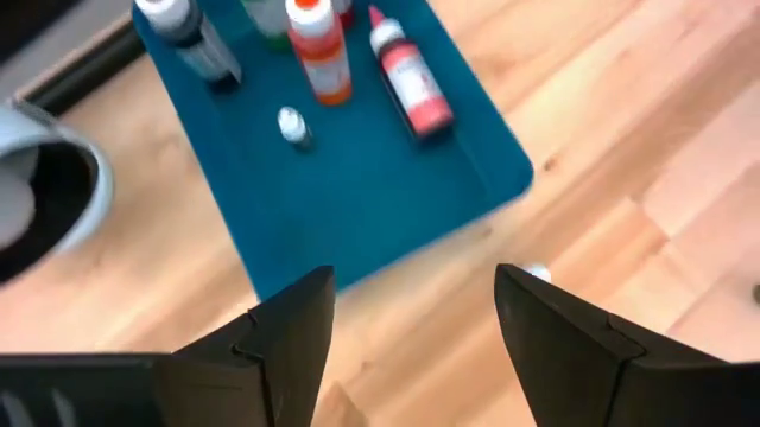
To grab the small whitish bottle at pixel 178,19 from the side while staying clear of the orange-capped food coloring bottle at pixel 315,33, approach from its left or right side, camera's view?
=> left
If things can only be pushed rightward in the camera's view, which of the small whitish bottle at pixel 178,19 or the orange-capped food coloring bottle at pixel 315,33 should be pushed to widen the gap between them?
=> the orange-capped food coloring bottle
